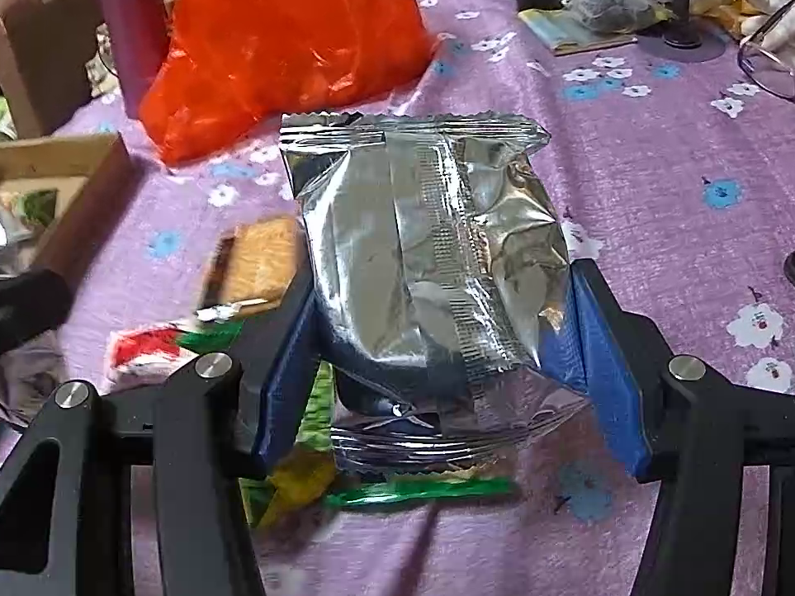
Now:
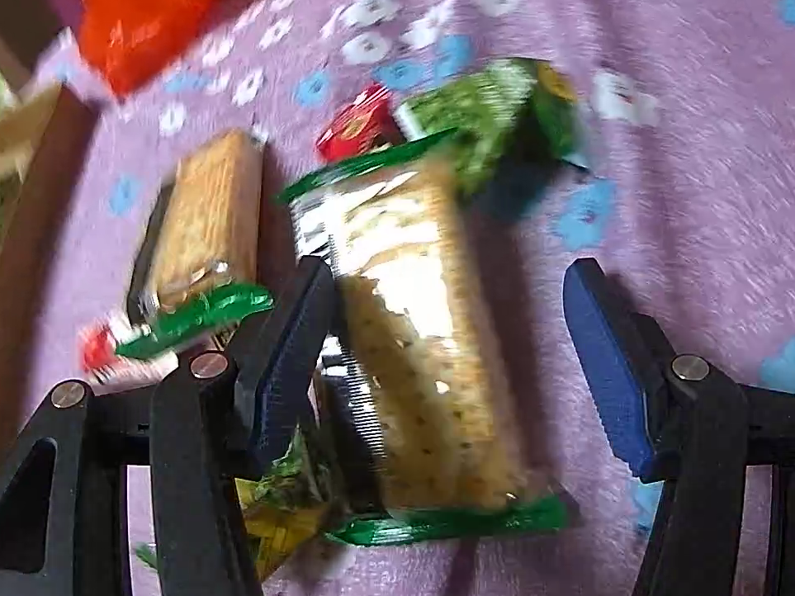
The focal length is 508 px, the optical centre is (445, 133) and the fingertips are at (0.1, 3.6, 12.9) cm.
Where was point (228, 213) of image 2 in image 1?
[289, 265]
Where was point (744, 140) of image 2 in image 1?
[659, 274]
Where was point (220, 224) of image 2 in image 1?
[285, 270]
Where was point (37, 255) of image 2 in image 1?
[70, 270]
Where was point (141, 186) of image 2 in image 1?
[183, 241]
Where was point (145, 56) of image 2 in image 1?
[200, 138]
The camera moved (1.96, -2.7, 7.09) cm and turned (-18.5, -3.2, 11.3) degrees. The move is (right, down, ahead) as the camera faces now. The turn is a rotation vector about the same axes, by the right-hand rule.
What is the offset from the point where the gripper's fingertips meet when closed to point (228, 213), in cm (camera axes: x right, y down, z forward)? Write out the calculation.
Same point in image 1: (289, 265)
Lens distortion: too large to triangulate
Depth ≈ 14.8 cm
Right of the camera ≈ -6.8 cm
Down from the camera ≈ 2.5 cm
Offset = (right, down, depth) − fingertips = (-6.8, 2.5, 14.8) − (0.1, 3.6, 12.9) = (-6.9, -1.1, 1.9) cm
Between the fingers? no
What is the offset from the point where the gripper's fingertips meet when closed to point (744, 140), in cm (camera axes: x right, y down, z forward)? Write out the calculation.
Same point in image 1: (659, 274)
Lens distortion: too large to triangulate
Depth ≈ 13.9 cm
Right of the camera ≈ 9.3 cm
Down from the camera ≈ 0.2 cm
Offset = (right, down, depth) − fingertips = (9.3, 0.2, 13.9) − (0.1, 3.6, 12.9) = (9.2, -3.4, 1.0) cm
Between the fingers? no
